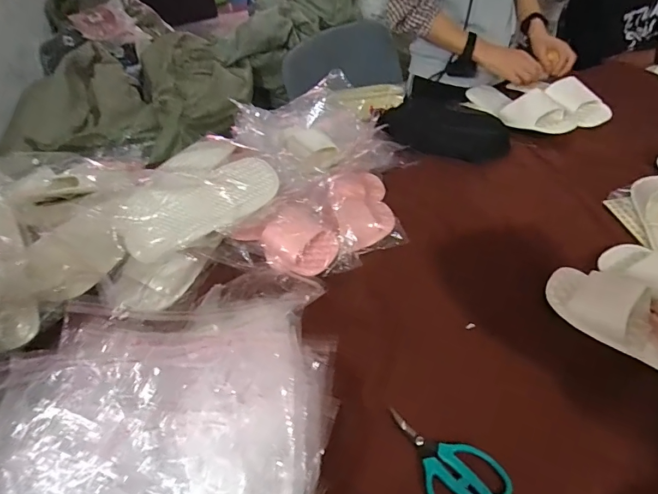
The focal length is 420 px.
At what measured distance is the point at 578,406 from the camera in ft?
1.571

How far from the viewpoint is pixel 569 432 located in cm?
46.1

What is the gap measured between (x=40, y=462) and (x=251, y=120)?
30.15 inches

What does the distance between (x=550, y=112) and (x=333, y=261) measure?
658mm

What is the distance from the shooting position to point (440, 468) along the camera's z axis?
458 millimetres

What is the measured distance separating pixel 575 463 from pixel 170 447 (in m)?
0.425

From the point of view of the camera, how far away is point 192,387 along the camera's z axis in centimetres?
44.3

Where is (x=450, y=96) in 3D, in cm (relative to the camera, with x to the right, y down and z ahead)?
(32.3, -39.7, 110.1)

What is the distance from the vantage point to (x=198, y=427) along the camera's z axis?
419 mm

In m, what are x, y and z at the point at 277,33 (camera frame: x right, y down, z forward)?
(-0.240, -1.025, 2.043)

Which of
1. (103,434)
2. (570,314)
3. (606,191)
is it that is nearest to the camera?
(103,434)

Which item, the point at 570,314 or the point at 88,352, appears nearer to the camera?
the point at 88,352

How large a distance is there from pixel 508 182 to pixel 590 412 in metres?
0.516

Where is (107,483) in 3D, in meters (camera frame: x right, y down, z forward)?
(-0.204, 0.220, 0.391)

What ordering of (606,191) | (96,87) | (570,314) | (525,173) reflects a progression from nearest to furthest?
(570,314), (606,191), (525,173), (96,87)

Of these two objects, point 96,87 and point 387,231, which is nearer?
point 387,231

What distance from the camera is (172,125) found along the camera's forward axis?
133.3 cm

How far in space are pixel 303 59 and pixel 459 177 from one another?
3.235ft

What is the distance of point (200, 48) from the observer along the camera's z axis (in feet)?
7.038

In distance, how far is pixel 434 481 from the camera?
451 mm

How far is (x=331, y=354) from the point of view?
0.486m

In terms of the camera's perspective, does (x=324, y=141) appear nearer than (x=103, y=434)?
No

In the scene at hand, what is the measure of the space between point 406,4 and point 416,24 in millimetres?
49
